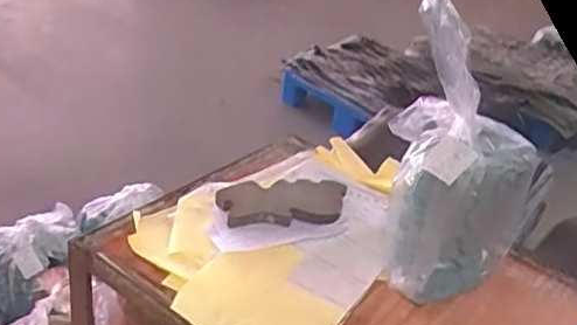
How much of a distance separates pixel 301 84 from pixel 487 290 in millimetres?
1941

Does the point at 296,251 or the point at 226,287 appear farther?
the point at 296,251

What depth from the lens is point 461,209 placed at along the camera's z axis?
88.0cm

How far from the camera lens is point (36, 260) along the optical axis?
1778 mm

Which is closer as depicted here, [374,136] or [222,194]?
[222,194]

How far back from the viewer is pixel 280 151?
49.64 inches

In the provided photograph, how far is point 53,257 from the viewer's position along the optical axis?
5.637ft

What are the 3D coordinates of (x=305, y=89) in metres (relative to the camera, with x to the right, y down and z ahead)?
(0.074, -0.318, 2.928)

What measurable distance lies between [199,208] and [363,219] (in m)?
0.26

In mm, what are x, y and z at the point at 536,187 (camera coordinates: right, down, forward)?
(751, 76, 2041)

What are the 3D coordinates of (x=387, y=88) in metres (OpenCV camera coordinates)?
(0.400, -0.300, 2.727)

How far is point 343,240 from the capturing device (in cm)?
101.3

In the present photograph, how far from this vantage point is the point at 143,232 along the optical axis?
1022mm

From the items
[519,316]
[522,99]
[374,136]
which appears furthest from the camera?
[522,99]

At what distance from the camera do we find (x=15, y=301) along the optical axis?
1.68 meters

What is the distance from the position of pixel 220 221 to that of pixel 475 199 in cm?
37.0

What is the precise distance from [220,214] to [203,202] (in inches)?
1.59

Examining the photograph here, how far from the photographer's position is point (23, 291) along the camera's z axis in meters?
1.67

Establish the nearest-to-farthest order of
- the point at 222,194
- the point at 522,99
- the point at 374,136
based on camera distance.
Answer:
1. the point at 222,194
2. the point at 374,136
3. the point at 522,99

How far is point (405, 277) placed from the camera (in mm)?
938

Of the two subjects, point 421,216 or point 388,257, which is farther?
point 388,257

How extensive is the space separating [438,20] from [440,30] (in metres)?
0.01

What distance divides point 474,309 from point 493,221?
0.420 feet
